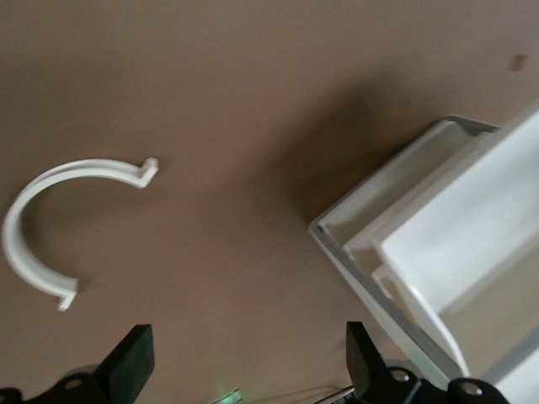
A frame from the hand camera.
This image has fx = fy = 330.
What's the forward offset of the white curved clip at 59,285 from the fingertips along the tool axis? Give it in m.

0.183 m

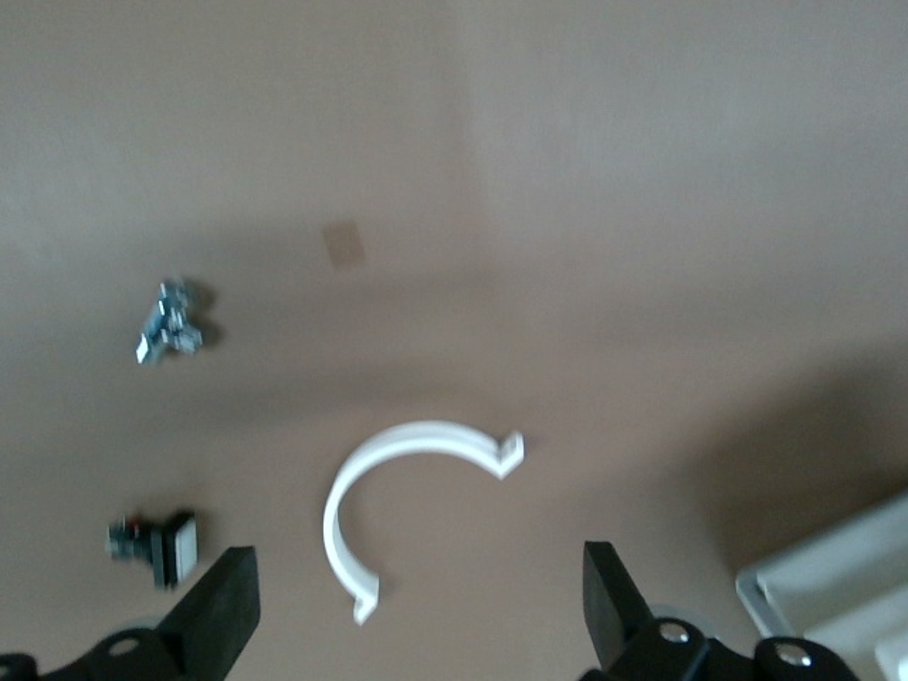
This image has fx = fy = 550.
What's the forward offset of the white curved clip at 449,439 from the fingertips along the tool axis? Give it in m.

0.242 m

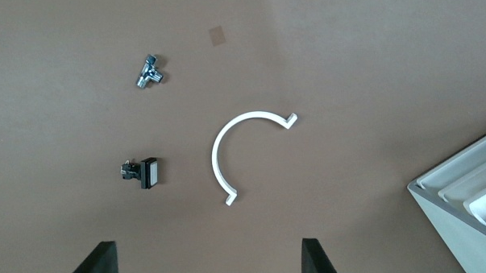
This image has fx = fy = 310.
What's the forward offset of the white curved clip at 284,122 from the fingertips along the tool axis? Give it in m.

0.370 m

